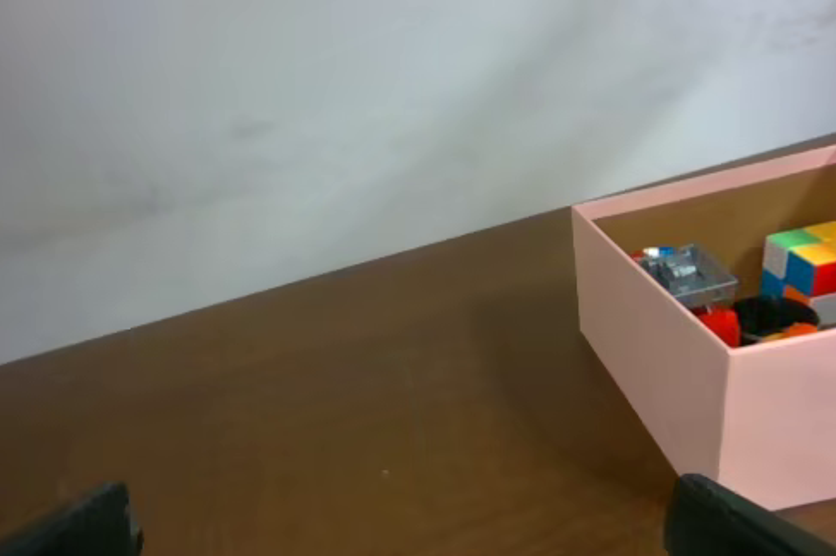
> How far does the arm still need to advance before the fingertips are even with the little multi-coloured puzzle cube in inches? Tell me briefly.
10.0 in or so.
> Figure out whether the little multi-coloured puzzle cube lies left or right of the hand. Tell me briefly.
Right, I think.
